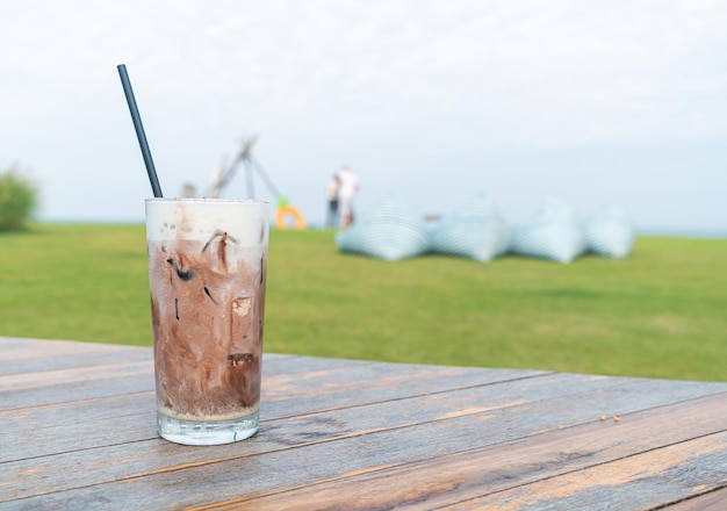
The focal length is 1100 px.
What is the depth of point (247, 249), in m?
0.64
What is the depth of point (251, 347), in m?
0.65
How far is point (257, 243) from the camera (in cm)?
64.7
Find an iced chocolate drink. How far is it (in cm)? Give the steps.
Location: (207, 315)
Opposite edges: (207, 199), (207, 443)
Apparent size = 443 - 199 = 244 px
Physical size ≈ 14.1 cm
Distance from the camera = focal length * physical size / apparent size = 1100 * 14.1 / 244 = 63.6 cm
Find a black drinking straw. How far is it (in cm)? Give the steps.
Location: (139, 130)
Opposite edges: (120, 64), (158, 196)
Apparent size = sqrt((158 - 120)^2 + (196 - 64)^2) = 137 px
Physical size ≈ 8.7 cm
Distance from the camera = focal length * physical size / apparent size = 1100 * 8.7 / 137 = 69.9 cm
